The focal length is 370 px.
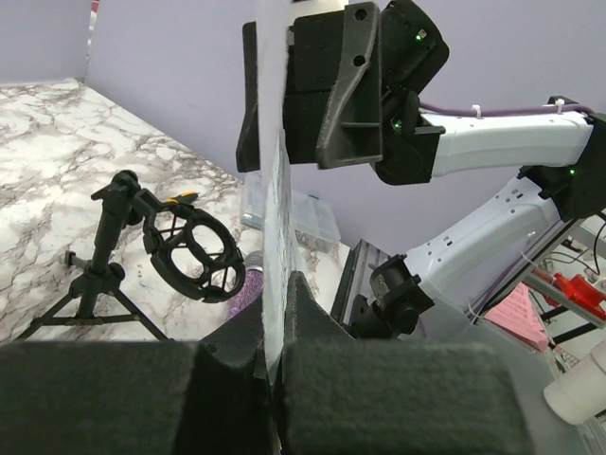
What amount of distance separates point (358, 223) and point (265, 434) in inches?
31.36

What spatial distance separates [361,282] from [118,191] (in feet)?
1.75

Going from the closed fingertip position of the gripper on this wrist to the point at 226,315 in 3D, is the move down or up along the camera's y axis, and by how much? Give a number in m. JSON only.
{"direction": "down", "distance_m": 0.091}

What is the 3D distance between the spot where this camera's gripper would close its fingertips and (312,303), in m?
0.04

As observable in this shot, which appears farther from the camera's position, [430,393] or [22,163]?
[22,163]

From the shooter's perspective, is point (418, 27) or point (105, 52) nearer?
point (418, 27)

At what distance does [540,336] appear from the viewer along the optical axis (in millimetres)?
901

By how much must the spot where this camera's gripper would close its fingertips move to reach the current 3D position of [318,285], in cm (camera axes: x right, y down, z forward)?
(2.9, 7.6, 51.3)

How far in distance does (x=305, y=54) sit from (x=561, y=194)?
14.33 inches

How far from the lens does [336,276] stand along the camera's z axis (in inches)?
28.15

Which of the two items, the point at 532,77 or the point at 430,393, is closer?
the point at 430,393

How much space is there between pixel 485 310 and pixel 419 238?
21.4 centimetres

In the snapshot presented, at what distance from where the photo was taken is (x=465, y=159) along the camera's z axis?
15.27 inches

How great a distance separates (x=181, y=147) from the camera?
81.1 cm

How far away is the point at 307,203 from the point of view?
79.5 cm

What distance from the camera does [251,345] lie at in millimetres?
76

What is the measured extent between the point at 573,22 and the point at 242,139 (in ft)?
2.15

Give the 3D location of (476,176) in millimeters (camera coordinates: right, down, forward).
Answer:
(345, -112, 748)

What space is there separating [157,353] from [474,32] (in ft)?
2.45

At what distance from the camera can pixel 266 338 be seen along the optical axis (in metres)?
0.08

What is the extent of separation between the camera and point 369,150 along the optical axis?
247 millimetres

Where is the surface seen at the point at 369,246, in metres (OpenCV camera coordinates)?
(0.147, 0.034, 0.862)

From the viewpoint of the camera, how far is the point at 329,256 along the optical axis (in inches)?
29.96

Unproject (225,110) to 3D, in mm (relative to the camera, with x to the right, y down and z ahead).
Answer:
(-176, -266, 809)

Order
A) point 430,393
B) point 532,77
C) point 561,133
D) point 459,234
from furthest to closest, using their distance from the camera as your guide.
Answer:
point 532,77
point 459,234
point 561,133
point 430,393

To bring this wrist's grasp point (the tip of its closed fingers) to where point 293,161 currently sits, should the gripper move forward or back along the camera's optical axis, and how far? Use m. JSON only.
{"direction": "forward", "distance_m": 0.132}

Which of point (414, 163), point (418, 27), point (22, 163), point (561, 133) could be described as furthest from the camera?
point (22, 163)
